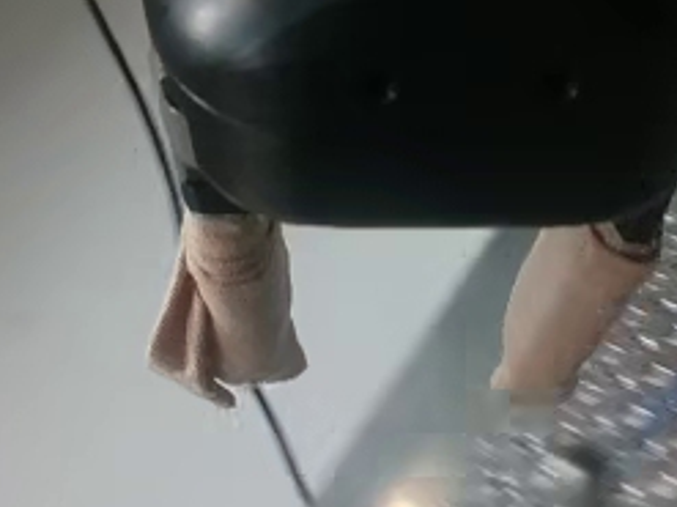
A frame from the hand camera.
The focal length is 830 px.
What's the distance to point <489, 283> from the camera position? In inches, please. Maybe 14.6 inches.
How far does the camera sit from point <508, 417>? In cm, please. Depth: 33.2 centimetres.
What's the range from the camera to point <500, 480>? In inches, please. About 12.5 inches.
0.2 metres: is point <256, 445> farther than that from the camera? yes
